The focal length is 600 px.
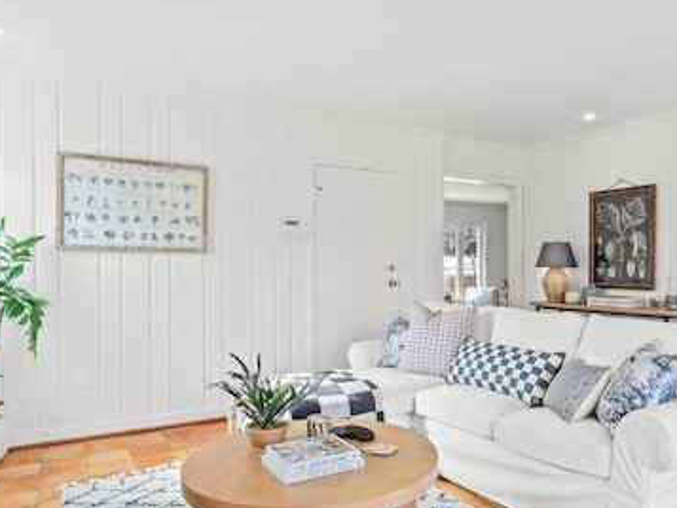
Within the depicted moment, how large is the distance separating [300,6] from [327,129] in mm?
2088

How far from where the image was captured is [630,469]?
2.01 metres

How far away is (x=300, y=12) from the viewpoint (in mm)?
2989

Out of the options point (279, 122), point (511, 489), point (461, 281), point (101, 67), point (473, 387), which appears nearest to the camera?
point (511, 489)

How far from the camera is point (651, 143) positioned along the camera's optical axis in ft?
15.5

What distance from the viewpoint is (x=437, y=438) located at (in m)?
3.13

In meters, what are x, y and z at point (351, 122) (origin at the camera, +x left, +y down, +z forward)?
(-0.13, -1.11, 5.09)

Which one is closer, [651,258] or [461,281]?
[651,258]

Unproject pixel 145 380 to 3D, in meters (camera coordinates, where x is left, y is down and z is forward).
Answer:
(1.29, 0.87, 4.37)

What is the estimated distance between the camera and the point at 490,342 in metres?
3.57

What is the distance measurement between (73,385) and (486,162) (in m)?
4.01

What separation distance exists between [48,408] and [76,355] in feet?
1.17

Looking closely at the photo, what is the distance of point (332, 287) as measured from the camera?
16.3 feet

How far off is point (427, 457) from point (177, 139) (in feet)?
10.5

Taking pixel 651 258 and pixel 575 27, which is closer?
pixel 575 27

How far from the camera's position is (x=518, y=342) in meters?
3.33

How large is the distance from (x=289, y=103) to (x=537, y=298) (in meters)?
3.07

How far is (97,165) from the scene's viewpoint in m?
4.25

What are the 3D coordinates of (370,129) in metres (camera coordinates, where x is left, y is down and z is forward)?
(-0.30, -1.07, 5.18)

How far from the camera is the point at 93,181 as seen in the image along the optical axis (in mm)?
4239

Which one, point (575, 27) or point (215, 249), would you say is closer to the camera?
point (575, 27)

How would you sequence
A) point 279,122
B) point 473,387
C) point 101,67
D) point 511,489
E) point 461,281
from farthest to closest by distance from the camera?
point 461,281 > point 279,122 > point 101,67 > point 473,387 > point 511,489

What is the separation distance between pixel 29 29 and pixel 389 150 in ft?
9.10
